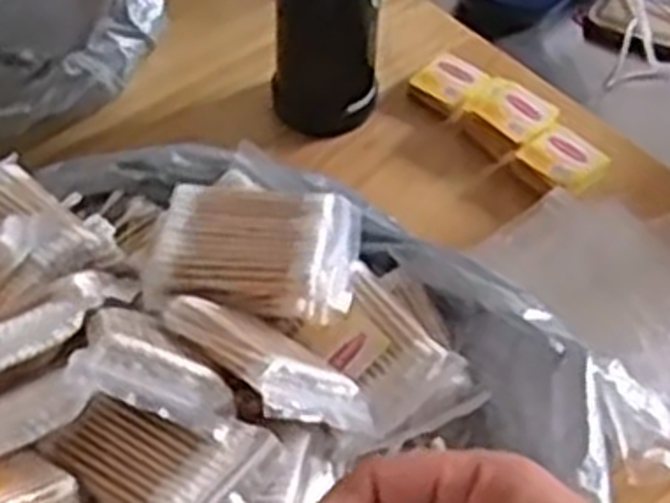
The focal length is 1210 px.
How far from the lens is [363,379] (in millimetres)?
518

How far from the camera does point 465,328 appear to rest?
1.819 ft

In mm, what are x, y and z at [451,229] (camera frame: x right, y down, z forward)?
(70, -13, 730)

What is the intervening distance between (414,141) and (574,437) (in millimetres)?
330

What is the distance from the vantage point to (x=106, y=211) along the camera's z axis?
0.623 m

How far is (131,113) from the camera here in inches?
31.30

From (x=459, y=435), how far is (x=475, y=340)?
0.049m

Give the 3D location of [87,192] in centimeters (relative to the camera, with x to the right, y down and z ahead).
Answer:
(-12.3, -3.0, 61.4)

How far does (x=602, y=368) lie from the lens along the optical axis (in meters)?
0.614

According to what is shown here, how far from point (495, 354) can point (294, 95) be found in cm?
28.7

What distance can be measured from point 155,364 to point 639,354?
11.07 inches

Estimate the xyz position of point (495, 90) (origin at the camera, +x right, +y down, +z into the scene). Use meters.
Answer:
(0.105, -0.105, 0.787)

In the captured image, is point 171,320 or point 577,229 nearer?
point 171,320

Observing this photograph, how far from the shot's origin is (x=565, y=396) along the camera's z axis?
0.513 meters

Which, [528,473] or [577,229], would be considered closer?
[528,473]

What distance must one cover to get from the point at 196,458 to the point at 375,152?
1.140ft

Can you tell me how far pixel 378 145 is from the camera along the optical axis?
0.784m

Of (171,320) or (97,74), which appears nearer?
(171,320)

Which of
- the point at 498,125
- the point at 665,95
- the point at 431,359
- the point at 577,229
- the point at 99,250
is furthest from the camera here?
the point at 665,95

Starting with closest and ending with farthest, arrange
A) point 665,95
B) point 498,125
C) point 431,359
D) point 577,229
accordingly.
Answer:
point 431,359, point 577,229, point 498,125, point 665,95

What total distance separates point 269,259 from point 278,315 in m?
0.029

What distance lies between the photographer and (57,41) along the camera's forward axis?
0.684 metres

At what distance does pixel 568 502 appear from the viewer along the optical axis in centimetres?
37.7
